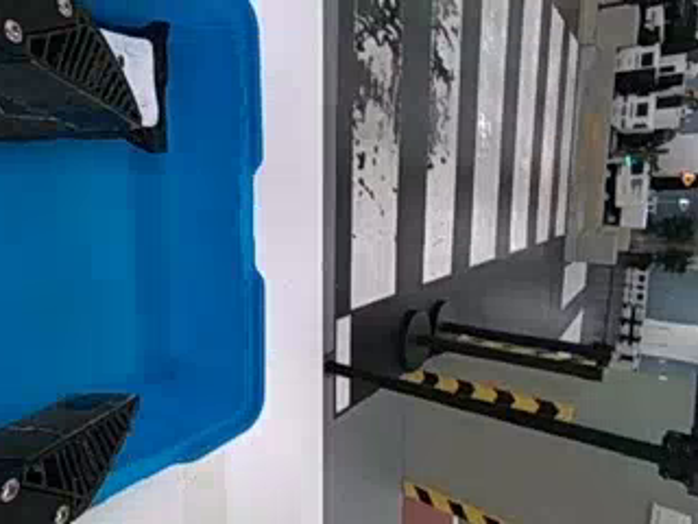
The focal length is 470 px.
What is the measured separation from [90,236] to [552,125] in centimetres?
534.2

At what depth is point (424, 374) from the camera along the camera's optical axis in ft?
8.44

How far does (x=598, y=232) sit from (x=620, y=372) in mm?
4273

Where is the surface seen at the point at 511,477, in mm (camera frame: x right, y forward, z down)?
(772, 2322, 1031)

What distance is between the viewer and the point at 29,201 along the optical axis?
272 mm

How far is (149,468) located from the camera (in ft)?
0.96

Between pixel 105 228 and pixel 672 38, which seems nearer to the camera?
pixel 105 228

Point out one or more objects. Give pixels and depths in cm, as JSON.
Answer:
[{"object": "blue plastic bin", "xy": [225, 230], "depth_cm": 34.7}]

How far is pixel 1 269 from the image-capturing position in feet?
0.86

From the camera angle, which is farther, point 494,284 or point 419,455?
point 494,284

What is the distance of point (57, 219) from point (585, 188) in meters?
7.08

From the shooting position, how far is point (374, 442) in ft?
7.61

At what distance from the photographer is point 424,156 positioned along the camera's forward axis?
2.51 metres

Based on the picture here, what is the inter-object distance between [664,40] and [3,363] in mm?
10343

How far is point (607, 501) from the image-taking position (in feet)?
6.91

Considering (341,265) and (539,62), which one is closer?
(341,265)

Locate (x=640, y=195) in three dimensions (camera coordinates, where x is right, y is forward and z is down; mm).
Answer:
(4811, 8205, -1109)

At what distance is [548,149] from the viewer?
494.9 centimetres
